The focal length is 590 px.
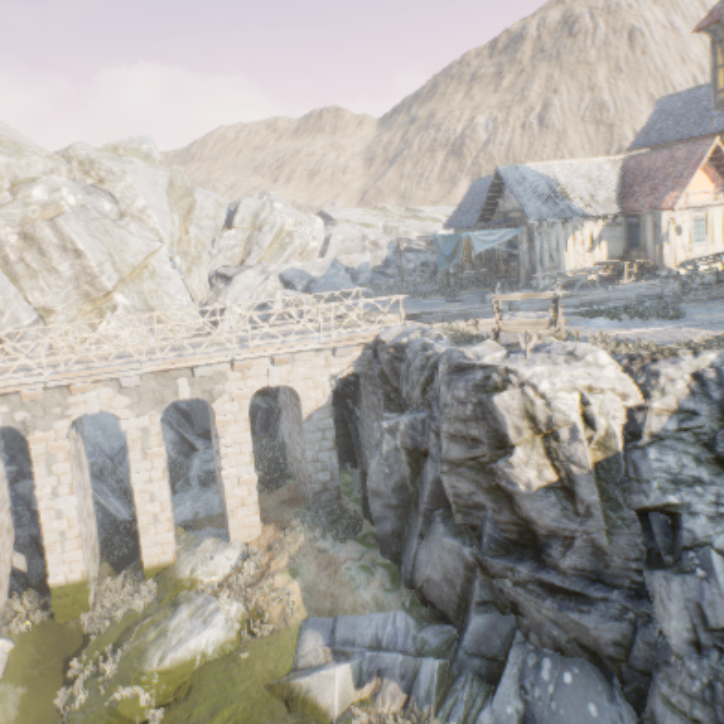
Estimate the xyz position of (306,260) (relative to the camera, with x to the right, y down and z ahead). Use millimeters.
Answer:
(-4049, -7262, 41045)

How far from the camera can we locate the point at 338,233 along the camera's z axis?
1718 inches

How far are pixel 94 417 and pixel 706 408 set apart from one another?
85.7 ft

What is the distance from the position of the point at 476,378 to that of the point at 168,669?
10.7 m

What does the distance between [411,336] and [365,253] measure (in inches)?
935

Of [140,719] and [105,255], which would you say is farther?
[105,255]

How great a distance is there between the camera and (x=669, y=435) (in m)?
12.8

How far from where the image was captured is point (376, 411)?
2272 centimetres

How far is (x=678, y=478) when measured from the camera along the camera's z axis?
12.5 metres

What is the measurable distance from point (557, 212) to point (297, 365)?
1726 centimetres

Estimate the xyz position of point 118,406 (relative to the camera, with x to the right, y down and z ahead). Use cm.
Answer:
(-805, 144, 1874)

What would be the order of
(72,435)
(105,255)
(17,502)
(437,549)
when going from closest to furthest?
(437,549) → (72,435) → (17,502) → (105,255)

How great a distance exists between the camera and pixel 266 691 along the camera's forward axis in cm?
1514

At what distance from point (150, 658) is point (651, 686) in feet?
37.5

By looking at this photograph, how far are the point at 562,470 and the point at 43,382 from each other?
14.9 metres

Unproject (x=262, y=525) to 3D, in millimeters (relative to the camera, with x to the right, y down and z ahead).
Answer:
(-3752, 5880, 21939)

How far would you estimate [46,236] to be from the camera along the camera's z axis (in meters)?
31.1

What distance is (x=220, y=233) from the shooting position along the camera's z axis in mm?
40405

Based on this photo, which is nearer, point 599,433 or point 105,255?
point 599,433

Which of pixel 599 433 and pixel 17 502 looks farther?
pixel 17 502

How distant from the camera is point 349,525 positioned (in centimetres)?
2087

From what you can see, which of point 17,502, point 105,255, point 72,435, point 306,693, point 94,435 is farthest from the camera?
point 105,255

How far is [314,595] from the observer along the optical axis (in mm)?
18100
